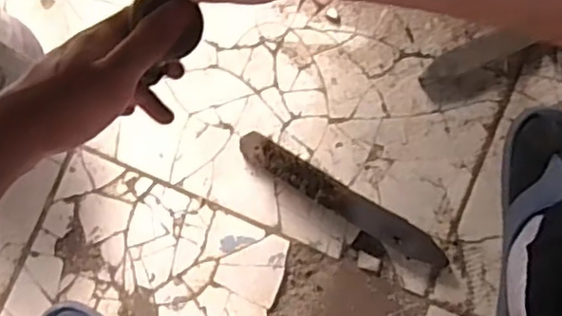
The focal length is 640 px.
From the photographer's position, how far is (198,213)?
0.672m

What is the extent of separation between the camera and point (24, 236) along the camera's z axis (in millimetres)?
672

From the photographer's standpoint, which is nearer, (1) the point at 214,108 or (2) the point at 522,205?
(2) the point at 522,205

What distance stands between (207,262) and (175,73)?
0.284m

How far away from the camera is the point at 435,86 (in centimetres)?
67.6

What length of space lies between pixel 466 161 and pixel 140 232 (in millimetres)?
346

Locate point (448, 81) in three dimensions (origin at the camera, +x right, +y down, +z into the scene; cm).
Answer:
(17.3, -8.0, 67.5)

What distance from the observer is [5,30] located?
1.952ft

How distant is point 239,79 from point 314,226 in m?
0.176

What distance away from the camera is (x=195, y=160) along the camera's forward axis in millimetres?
678

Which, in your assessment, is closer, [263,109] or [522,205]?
[522,205]

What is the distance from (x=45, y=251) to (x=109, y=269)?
73mm

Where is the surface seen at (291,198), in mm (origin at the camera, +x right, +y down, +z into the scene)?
(11, 43, 672)

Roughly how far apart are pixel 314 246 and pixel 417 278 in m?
0.107

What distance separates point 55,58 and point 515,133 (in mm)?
466

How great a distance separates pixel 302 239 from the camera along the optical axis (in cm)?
66.9

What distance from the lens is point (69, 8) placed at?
700mm

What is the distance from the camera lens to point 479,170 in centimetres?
66.7

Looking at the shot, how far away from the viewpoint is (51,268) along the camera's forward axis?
2.193 ft

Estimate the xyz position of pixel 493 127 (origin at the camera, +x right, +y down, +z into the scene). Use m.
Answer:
(0.217, -0.031, 0.673)
